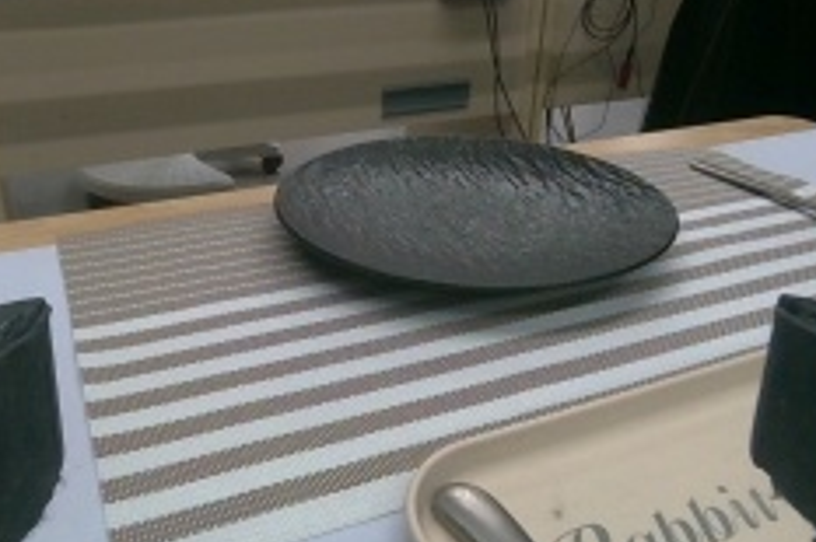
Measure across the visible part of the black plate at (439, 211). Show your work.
Real size ≈ 20.0 cm
Opposite edges: (278, 213), (674, 213)
Apparent size = 674 - 278 = 396 px
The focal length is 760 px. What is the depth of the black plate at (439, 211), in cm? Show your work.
Distance = focal length × real size / apparent size = 760 × 20.0 / 396 = 38.4 cm
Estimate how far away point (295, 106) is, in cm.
154.0
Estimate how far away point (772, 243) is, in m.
0.40
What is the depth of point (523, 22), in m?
1.63
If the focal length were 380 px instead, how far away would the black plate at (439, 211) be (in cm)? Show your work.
Distance = focal length × real size / apparent size = 380 × 20.0 / 396 = 19.2 cm
